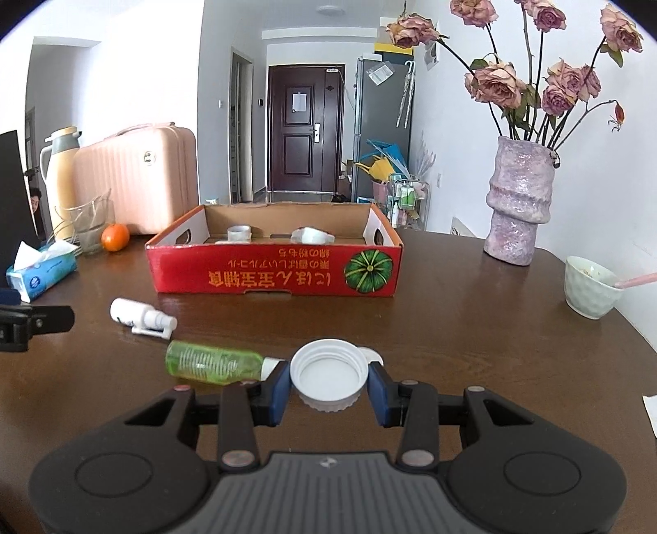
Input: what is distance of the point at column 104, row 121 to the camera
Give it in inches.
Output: ~86.6 in
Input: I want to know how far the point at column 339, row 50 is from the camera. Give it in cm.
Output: ~346.9 cm
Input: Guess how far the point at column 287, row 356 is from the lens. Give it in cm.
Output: ~28.7 cm
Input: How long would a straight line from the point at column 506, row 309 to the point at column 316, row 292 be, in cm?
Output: ~26.4 cm
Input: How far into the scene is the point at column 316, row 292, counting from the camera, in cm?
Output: ~38.3 cm
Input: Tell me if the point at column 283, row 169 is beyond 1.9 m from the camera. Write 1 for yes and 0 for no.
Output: 1
